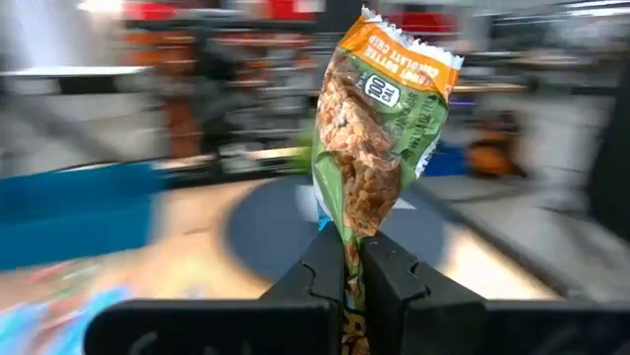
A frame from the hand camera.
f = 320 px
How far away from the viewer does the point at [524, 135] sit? 261.7 centimeters
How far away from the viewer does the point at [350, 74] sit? 9.9 centimeters
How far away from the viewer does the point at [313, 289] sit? 6.2 centimeters
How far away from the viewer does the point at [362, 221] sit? 9.4 centimeters
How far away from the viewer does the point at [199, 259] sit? 44.1 centimeters
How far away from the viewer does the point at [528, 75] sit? 420.5 centimeters
